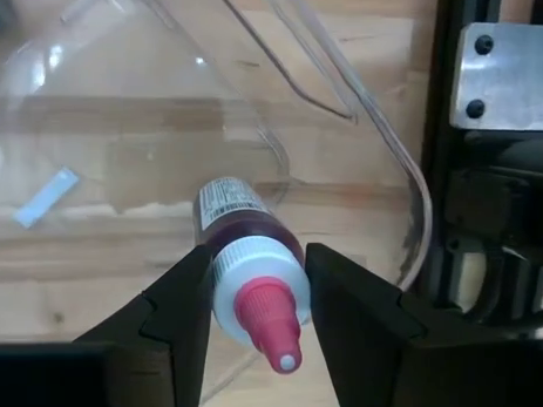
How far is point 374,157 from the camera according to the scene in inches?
8.95

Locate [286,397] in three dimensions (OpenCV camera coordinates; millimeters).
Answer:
(9, 124, 247)

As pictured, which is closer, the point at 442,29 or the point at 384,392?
the point at 384,392

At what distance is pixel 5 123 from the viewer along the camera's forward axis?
181 millimetres

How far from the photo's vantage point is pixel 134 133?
0.196 meters

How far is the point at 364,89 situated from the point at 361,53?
19 millimetres

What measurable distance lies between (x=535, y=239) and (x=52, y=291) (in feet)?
0.762

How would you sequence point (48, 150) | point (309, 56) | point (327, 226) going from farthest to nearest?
point (327, 226)
point (309, 56)
point (48, 150)

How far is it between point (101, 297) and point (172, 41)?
0.145 metres

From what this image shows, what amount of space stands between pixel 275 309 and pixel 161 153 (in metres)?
0.133

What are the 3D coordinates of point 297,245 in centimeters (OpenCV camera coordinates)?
(0.8, 1.3, 12.1)

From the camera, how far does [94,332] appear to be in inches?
2.27

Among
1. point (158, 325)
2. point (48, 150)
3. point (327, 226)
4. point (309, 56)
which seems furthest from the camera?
point (327, 226)

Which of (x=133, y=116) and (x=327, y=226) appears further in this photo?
(x=327, y=226)

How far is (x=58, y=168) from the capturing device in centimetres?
19.1

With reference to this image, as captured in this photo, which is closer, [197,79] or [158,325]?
[158,325]

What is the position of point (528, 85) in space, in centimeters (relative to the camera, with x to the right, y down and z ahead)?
(12.9, -6.0, 20.7)

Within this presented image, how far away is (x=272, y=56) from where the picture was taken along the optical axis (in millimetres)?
204

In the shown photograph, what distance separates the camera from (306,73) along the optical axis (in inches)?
8.26

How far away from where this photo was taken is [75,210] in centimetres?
19.7

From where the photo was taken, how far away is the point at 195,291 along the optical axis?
0.075 m

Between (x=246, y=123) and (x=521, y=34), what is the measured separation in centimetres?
14.3

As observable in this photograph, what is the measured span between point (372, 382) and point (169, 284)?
0.140 ft
